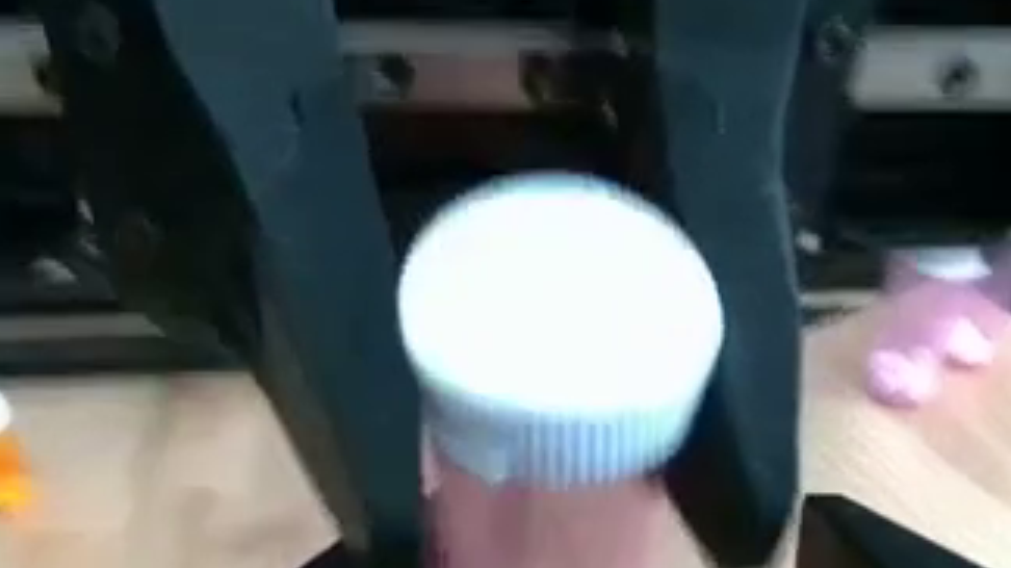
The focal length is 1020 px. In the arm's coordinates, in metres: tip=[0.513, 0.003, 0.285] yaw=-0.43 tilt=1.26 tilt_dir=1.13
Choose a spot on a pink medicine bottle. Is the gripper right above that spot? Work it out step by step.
Pink medicine bottle: at (563, 329)
Spot straight below the gripper: (637, 533)
Gap right in the image ≈ -0.010 m
Gap up in the image ≈ -0.005 m (as if seen from straight overhead; perspective puts the point's pixel above the landing spot)
Image right, in the arm's axes = (cos(yaw), sin(yaw)) = (cos(-0.43), sin(-0.43)) = (0.909, -0.417)
Image up, in the arm's axes = (-sin(yaw), cos(yaw)) = (0.417, 0.909)
Move = gap right · image right + gap up · image up = -0.010 · (0.909, -0.417) + (-0.005) · (0.417, 0.909) = (-0.011, 0.000) m
New position = tip + move = (0.513, 0.003) + (-0.011, 0.000) = (0.502, 0.003) m
Distance to move = √((-0.011)² + 0.000²) = 0.011 m
Lined up (within 0.02 m)? 0.011 < 0.02, so yes
